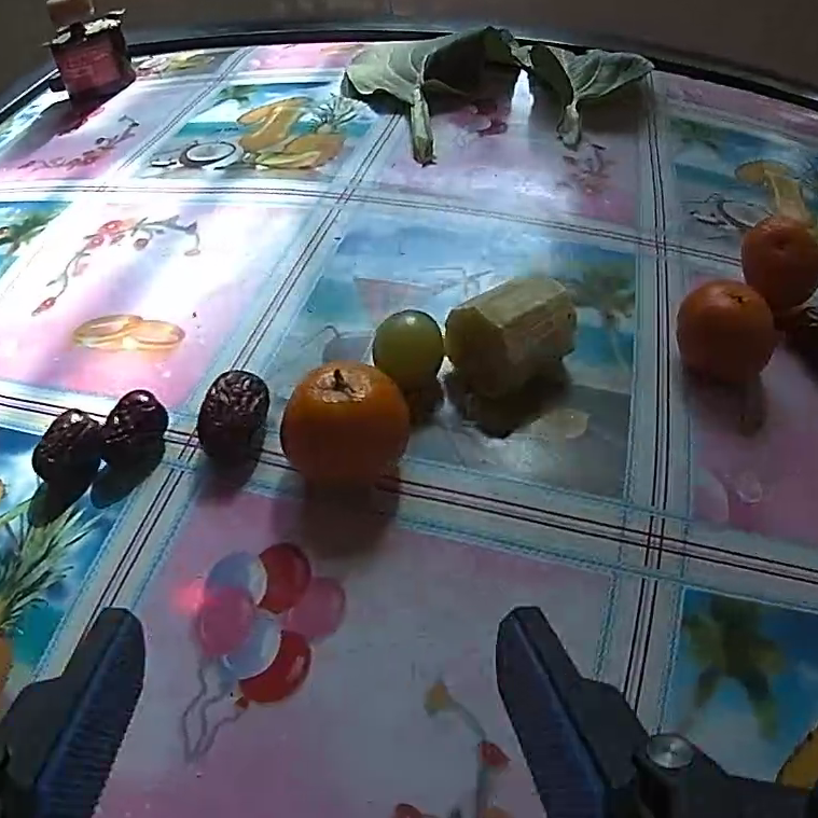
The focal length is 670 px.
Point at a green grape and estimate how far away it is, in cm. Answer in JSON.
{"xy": [405, 344], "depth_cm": 20.4}
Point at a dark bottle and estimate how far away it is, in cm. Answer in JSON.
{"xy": [87, 47], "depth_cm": 40.7}
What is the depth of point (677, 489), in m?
0.179
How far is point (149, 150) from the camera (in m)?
0.362
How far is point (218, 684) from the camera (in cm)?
16.5
